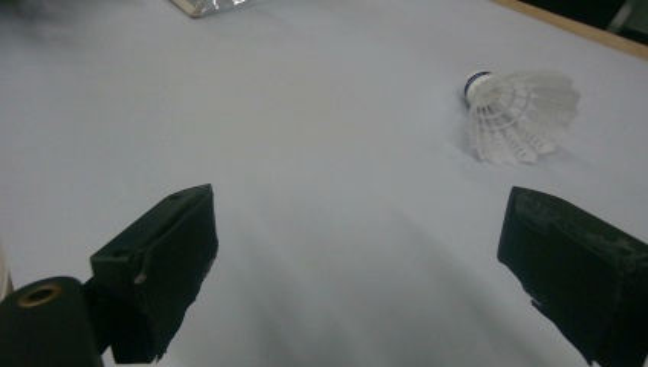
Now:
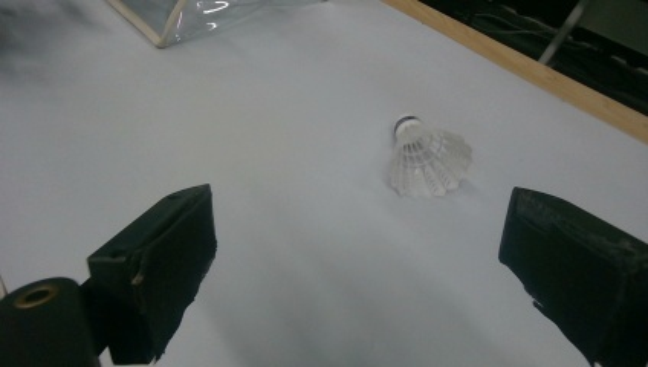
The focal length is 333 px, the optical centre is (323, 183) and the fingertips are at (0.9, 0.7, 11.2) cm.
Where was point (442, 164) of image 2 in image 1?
[530, 125]
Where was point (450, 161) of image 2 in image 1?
[541, 119]
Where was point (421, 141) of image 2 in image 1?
[498, 101]
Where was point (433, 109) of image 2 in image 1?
[510, 64]
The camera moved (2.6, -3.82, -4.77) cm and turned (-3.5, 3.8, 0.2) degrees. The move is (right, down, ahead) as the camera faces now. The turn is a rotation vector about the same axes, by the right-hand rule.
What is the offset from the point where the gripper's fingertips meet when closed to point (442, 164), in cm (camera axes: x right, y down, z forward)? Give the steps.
In image 1: (530, 125)
Lens distortion: small
Without the rotation = (530, 125) rotated by (3.5, -3.8, -0.2) degrees = (503, 106)
Shift in x = 503 - 442 = 61 px
Pixels from centre = 503 - 323 = 180 px
Depth = (focal length * move right - pixels from centre * move ahead) / shift = (333 * 2.6 - 180 * (-4.77)) / 61 = (865.8 - (-858.6)) / 61 = 1724.4 / 61 = 28.3 cm
Right of the camera = (x - centre x) * depth / focal length = (442 - 323) * 28.3 / 333 = 10.1 cm
Down from the camera = (y - centre y) * depth / focal length = (164 - 183) * 28.3 / 333 = -1.6 cm
From the fingertips = (right, down, depth) - fingertips = (10.1, -1.6, 28.3) - (0.9, 0.7, 11.2) = (9.2, -2.3, 17.1) cm
Between the fingers? no
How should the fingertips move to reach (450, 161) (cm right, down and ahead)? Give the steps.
In image 1: (541, 119)
Lens distortion: small
Without the rotation = (541, 119) rotated by (3.5, -3.8, -0.2) degrees = (513, 100)
Shift in x = 513 - 450 = 63 px
Pixels from centre = 513 - 323 = 190 px
Depth = (focal length * move right - pixels from centre * move ahead) / shift = (333 * 2.6 - 190 * (-4.77)) / 63 = (865.8 - (-906.3)) / 63 = 1772.1 / 63 = 28.1 cm
Right of the camera = (x - centre x) * depth / focal length = (450 - 323) * 28.1 / 333 = 10.7 cm
Down from the camera = (y - centre y) * depth / focal length = (161 - 183) * 28.1 / 333 = -1.9 cm
From the fingertips = (right, down, depth) - fingertips = (10.7, -1.9, 28.1) - (0.9, 0.7, 11.2) = (9.8, -2.6, 16.9) cm
Between the fingers? no
